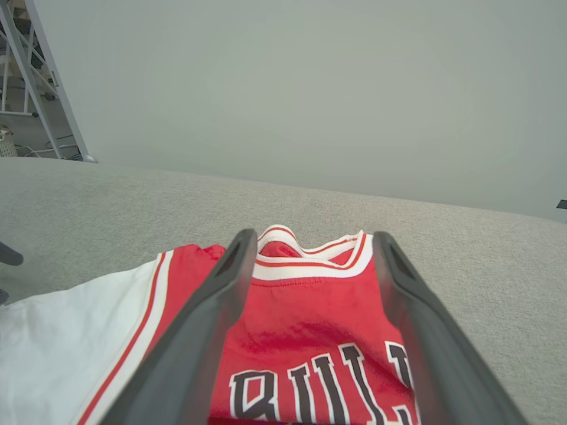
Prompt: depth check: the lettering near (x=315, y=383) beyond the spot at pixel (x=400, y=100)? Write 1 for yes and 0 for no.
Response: 0

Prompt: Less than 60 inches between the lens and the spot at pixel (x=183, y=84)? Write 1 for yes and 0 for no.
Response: 1

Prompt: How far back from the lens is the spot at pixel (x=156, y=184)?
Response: ~16.7 inches

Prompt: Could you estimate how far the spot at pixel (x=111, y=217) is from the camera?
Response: ~13.5 inches

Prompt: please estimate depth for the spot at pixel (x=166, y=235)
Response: ~12.3 inches

